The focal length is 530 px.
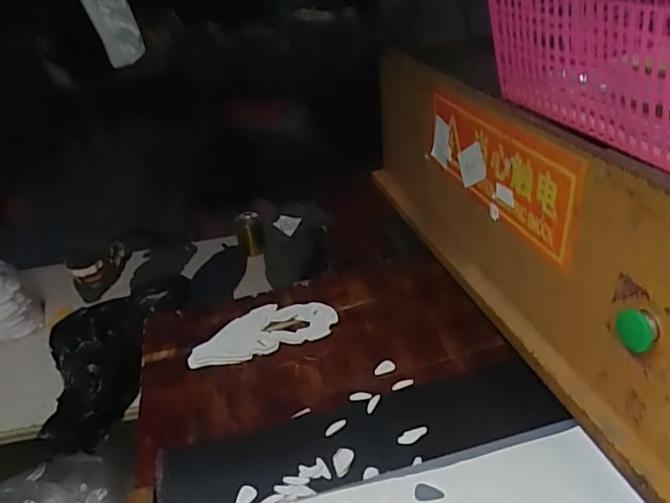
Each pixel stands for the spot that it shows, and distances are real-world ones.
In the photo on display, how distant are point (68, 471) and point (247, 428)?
750mm

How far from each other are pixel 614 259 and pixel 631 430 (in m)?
0.17

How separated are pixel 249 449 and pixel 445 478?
0.833 ft

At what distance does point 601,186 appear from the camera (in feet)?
1.60

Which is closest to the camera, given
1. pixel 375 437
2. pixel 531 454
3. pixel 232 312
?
pixel 531 454

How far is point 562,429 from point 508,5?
48.2 centimetres

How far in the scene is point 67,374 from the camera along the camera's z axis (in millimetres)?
1005

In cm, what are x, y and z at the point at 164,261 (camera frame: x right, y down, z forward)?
(-44.5, 2.5, 137.6)

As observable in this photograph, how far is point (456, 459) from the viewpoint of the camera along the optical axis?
1.973 ft

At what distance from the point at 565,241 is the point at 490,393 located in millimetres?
242

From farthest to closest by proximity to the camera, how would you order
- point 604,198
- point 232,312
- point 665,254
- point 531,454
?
point 232,312, point 531,454, point 604,198, point 665,254

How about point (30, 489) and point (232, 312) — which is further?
point (30, 489)

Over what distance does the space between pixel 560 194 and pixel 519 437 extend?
0.938 feet

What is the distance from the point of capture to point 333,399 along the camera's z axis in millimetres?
745

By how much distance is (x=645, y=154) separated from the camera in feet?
1.57

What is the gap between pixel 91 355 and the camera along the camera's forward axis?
1010mm

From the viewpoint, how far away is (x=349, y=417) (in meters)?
0.71

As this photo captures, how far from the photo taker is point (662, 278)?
1.468 feet

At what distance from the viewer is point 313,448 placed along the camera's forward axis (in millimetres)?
667

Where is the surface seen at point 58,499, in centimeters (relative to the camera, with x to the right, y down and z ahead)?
(-62.1, 55.7, 118.8)

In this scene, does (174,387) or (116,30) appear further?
(116,30)

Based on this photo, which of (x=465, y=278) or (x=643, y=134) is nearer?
(x=643, y=134)

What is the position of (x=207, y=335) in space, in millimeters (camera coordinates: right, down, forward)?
(-212, 140, 881)
